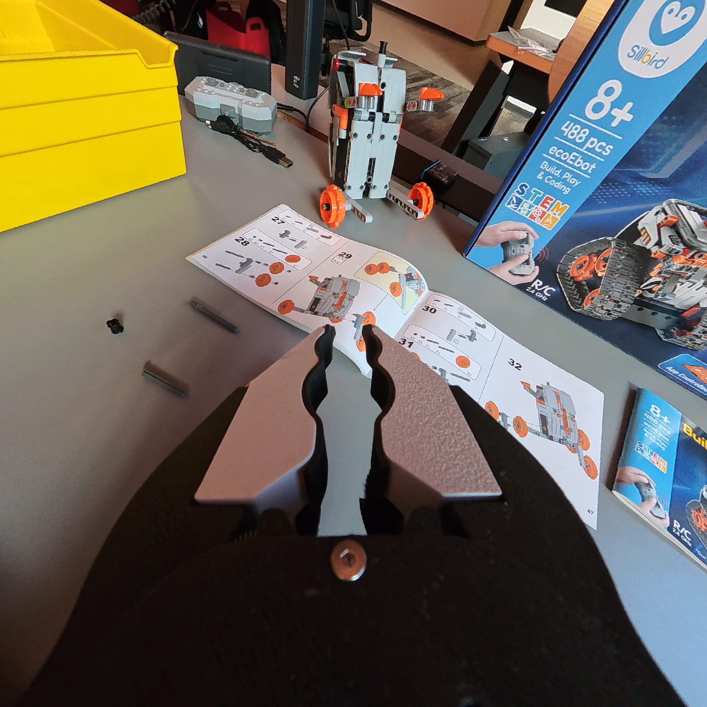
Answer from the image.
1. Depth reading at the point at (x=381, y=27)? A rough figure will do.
448 centimetres or so.
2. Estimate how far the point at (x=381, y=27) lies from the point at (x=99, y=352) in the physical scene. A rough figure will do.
approx 656 centimetres
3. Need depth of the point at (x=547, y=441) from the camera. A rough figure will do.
Its depth is about 23 centimetres.
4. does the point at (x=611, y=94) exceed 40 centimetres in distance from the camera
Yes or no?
No
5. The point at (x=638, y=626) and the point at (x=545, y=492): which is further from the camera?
It would be the point at (x=638, y=626).
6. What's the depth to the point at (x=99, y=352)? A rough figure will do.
The camera is 19 centimetres from the point at (x=99, y=352).
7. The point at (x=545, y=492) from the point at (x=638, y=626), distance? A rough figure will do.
I get 21 centimetres.
